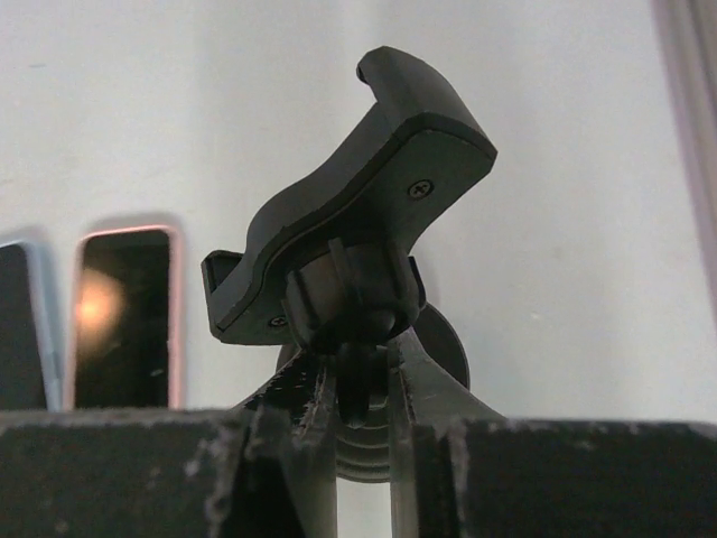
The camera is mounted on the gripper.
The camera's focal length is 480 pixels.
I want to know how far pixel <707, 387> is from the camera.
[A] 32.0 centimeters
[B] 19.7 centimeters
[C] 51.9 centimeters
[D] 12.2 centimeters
A
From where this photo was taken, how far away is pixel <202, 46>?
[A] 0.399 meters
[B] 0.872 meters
A
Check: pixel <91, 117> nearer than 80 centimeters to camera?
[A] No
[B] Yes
B
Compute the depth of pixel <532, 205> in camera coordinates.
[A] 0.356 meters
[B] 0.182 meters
A
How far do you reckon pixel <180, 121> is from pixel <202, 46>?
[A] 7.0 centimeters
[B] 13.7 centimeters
A
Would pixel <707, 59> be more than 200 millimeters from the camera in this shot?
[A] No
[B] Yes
B
